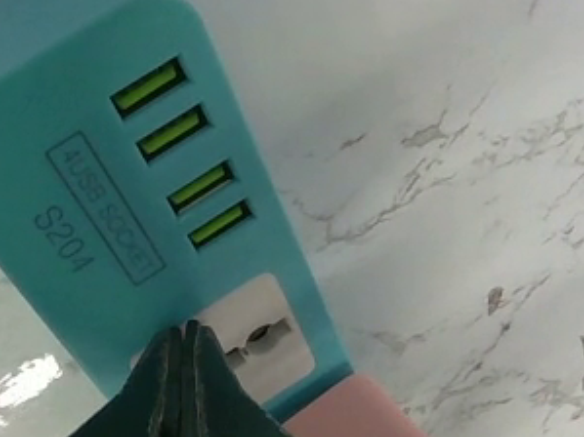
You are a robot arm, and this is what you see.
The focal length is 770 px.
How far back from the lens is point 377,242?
Point 377,242 is at a depth of 0.208 m.
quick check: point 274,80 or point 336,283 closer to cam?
Measured from the camera, the closer of point 274,80 and point 336,283 is point 274,80.
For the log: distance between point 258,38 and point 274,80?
The distance from point 258,38 to point 274,80 is 0.011 m.
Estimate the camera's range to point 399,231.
Judging by eye, point 399,231 is 0.209 m from the camera.
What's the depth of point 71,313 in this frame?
The distance between the lens and point 71,313 is 0.133 m.
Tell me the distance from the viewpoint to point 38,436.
The distance between the camera and point 38,436 comes out to 0.183 m.
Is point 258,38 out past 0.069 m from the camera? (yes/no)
yes
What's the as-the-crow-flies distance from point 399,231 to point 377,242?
Point 377,242 lies at a distance from point 399,231 of about 0.007 m.
